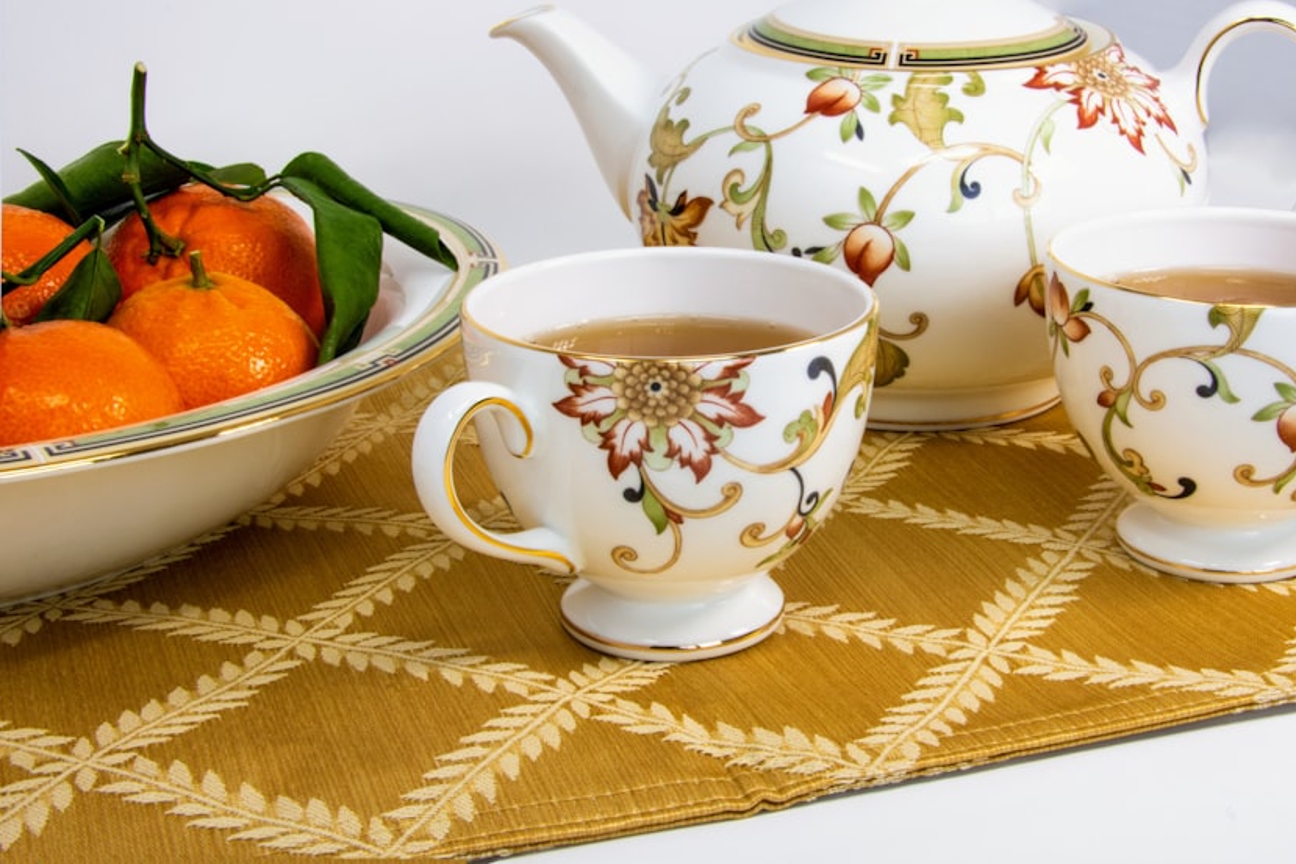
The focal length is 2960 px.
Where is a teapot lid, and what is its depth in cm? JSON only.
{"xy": [916, 14], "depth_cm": 78.1}
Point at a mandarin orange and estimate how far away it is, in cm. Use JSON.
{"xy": [225, 246], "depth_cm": 74.2}
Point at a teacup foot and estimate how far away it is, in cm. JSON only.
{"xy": [671, 622], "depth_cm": 67.7}
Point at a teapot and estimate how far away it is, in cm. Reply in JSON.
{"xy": [915, 157], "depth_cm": 75.9}
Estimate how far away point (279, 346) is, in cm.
70.5
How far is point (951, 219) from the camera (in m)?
0.76
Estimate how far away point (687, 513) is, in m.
0.65
